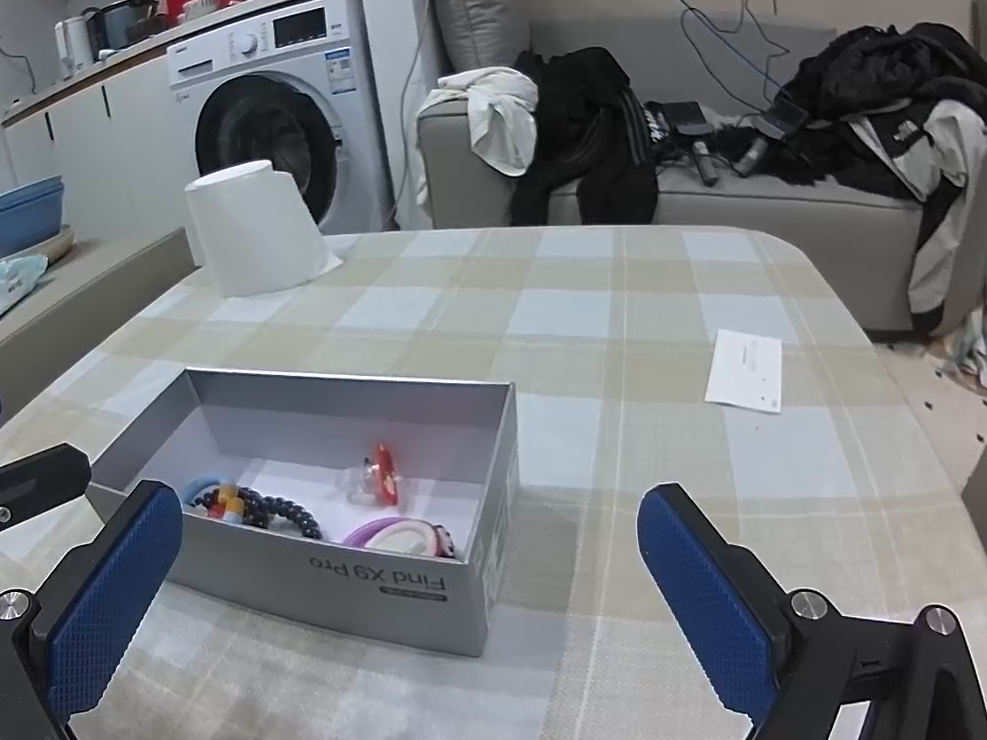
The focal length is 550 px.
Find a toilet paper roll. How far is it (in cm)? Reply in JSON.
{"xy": [252, 229], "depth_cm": 51.0}
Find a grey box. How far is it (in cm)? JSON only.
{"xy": [281, 433], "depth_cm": 28.7}
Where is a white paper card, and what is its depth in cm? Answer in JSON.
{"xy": [743, 377], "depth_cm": 29.8}
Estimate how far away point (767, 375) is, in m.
0.294
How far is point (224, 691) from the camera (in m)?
0.175
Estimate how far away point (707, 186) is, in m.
0.931
